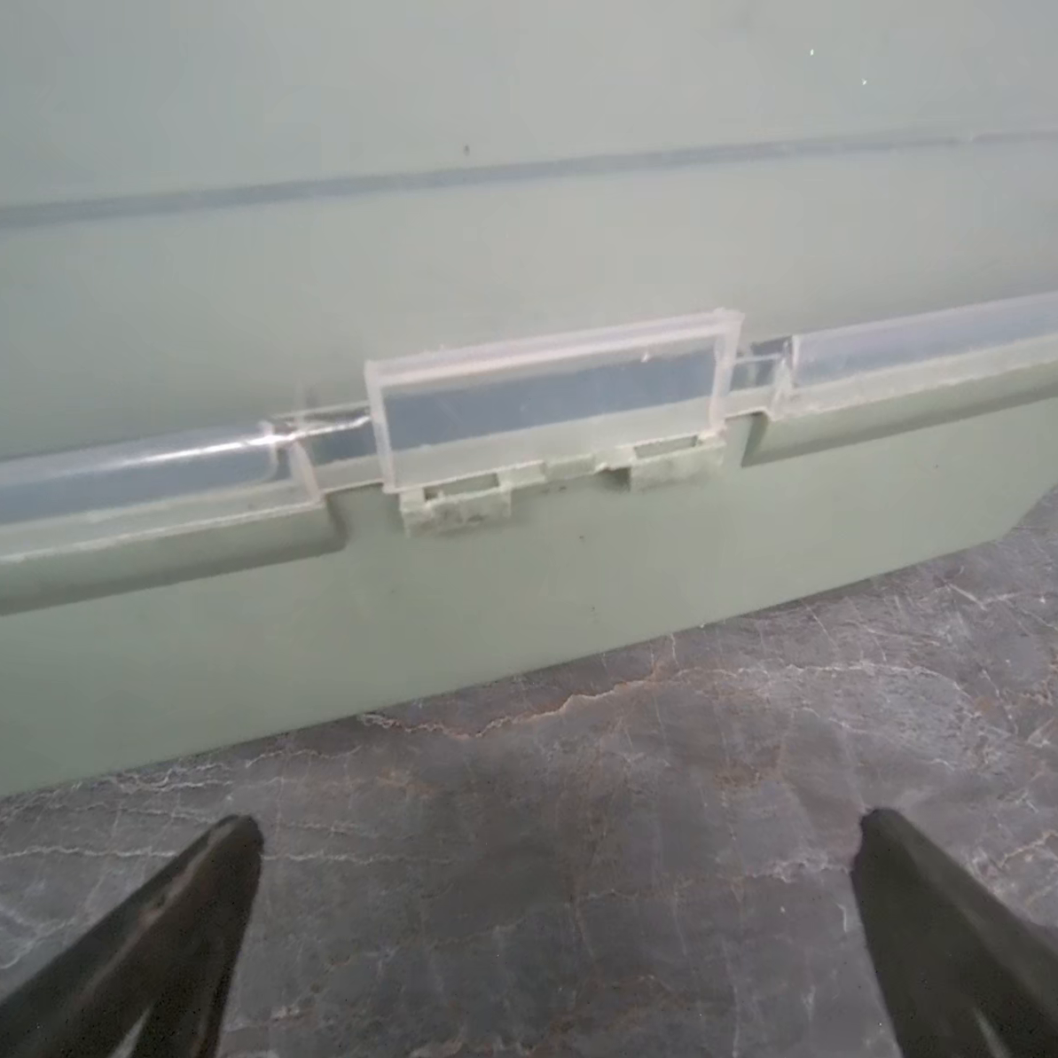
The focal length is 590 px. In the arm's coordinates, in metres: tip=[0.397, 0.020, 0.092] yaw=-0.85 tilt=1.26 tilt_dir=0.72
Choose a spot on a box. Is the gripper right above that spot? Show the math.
Box: pixel (525, 591)
Spot straight below the gripper: (555, 970)
Gap right in the picture: about -0.008 m
Gap up in the picture: about 0.065 m
Picture right, in the arm's axes = (cos(yaw), sin(yaw)) = (cos(-0.85), sin(-0.85)) = (0.660, -0.751)
Picture up, in the arm's axes = (-sin(yaw), cos(yaw)) = (0.751, 0.660)
Move = gap right * picture right + gap up * picture up = -0.008 * (0.660, -0.751) + 0.065 * (0.751, 0.660) = (0.044, 0.049) m
Target = tip + move = (0.397, 0.020) + (0.044, 0.049) = (0.441, 0.069) m
Length of the move = sqrt(0.044^2 + 0.049^2) = 0.066 m
Lined up (within 0.02 m)? 0.066 >= 0.02, so no
